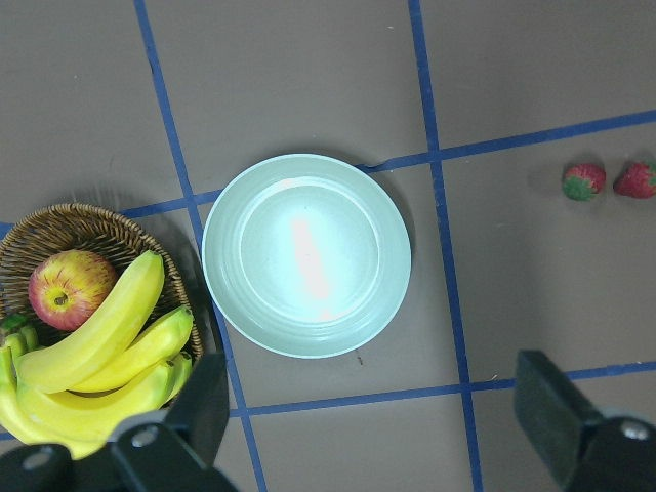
**For a robot that picked up the pale mint plate at [305, 248], which way would it carry it to reach the strawberry at [584, 179], left or right in the frame?**
right

**Does a forward move of 20 centimeters take the gripper's fingertips past the pale mint plate at [305, 248]?**
no

